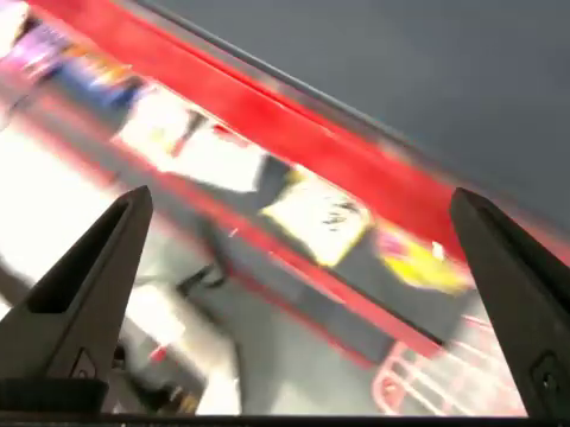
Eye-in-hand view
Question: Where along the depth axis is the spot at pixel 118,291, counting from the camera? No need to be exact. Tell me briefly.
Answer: Looks like 10 cm.

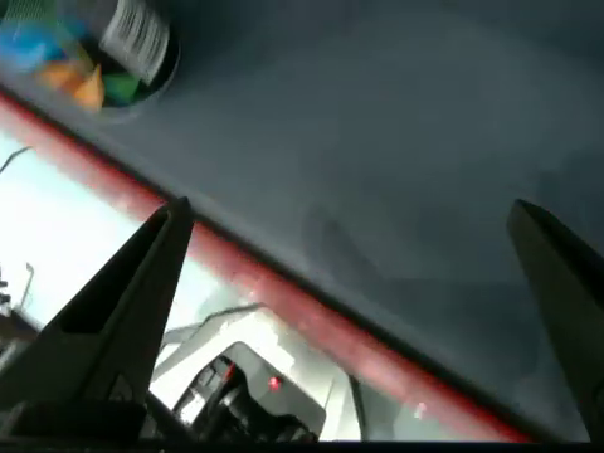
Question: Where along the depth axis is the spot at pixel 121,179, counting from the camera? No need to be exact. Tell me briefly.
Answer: Looks like 21 cm.

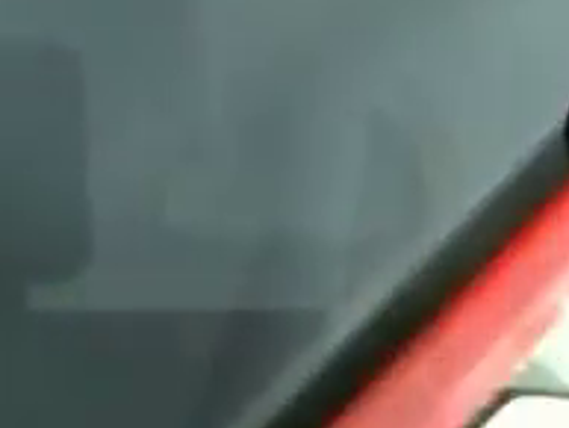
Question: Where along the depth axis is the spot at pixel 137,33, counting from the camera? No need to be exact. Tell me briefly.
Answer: Looks like 18 cm.

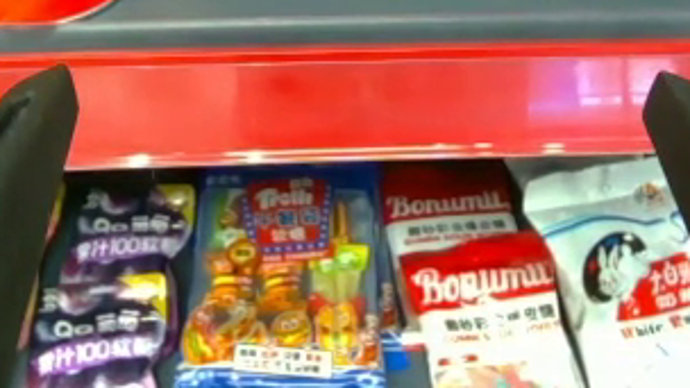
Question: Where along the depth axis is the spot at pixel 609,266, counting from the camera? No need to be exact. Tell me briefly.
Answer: Looks like 64 cm.

